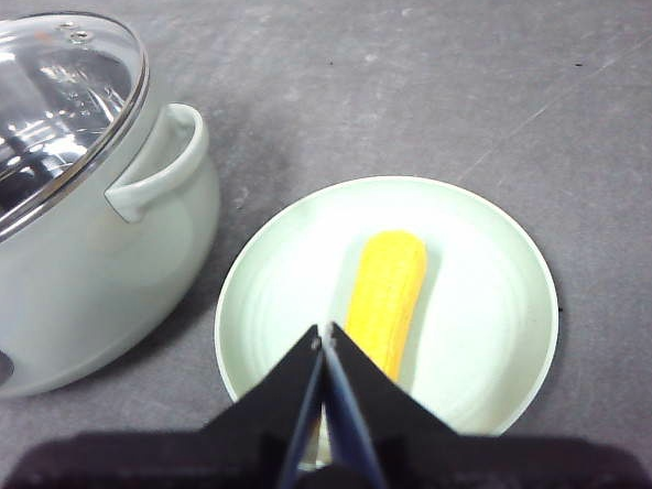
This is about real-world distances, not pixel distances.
Between the spot at pixel (321, 265) and the spot at pixel (346, 367), the distance is 9.5in.
The camera is separated from the spot at pixel (321, 265) by 13.6in.
The Euclidean distance from the spot at pixel (68, 42) to the spot at pixel (215, 426) measures 14.4in.
